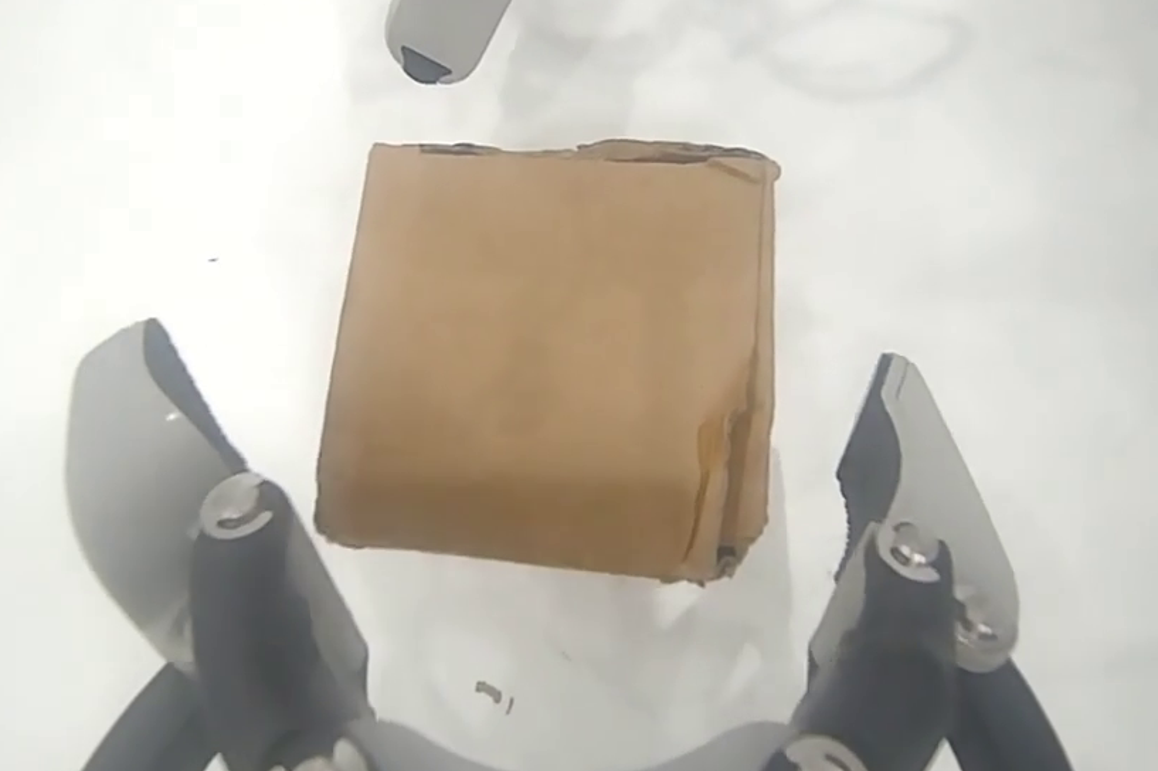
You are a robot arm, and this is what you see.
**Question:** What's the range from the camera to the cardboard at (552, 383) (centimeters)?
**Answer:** Approximately 12.6cm.

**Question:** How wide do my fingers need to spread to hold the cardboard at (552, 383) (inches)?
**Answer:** Close to 3.3in.

